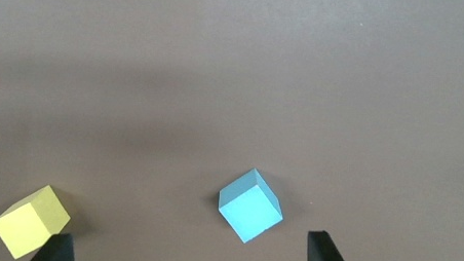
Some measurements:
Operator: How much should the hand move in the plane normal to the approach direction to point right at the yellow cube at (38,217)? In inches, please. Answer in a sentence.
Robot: In the tool frame, pointing the fingers straight at the yellow cube at (38,217) calls for a shift of 8.7 in to the left and 5.8 in down.
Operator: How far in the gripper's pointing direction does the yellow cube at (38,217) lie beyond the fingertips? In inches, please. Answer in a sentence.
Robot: Counting only the direction the gripper points, the yellow cube at (38,217) is ahead of the jaw tips by 13.5 in.
